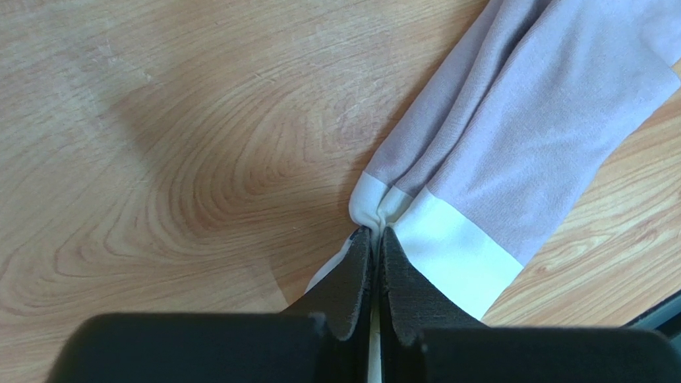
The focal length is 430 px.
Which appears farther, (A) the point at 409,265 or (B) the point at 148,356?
(A) the point at 409,265

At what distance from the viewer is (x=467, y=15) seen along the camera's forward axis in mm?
135

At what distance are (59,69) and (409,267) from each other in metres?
0.098

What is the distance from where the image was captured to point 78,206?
12.2 cm

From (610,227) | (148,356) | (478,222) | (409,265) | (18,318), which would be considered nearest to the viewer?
(148,356)

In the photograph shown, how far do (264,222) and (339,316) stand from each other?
0.068 m

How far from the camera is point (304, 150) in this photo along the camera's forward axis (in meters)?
0.135

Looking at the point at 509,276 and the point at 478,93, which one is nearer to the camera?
the point at 478,93

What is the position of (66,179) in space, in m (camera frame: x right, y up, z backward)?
(-0.072, 0.003, -0.118)

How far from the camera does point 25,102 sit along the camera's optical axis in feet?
0.358

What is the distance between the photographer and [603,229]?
0.197 metres

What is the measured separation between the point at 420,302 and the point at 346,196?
0.067m

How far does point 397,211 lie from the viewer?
0.474 ft

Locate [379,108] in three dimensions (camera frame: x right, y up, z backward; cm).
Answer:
(1.3, 2.7, -13.8)

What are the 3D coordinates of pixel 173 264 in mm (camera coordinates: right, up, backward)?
(-51, -22, -136)

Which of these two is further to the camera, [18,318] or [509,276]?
[509,276]

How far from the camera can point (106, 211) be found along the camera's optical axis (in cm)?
12.4

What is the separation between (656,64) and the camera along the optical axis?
0.457 ft

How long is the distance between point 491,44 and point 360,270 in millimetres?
82

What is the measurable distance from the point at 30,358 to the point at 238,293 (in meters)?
0.060

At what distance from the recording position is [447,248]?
15.5cm

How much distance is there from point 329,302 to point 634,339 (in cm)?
6.0

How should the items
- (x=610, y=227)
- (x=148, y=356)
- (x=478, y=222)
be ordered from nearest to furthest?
(x=148, y=356), (x=478, y=222), (x=610, y=227)
